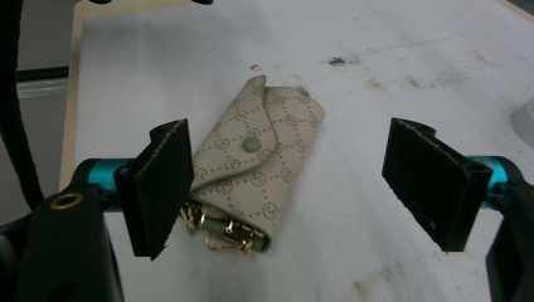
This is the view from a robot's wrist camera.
wondering how long the beige patterned key pouch is
(Unit: inches) Format: JSON
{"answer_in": 4.5}
What width must the gripper clear to close on the beige patterned key pouch in inches? Format: JSON
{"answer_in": 2.2}
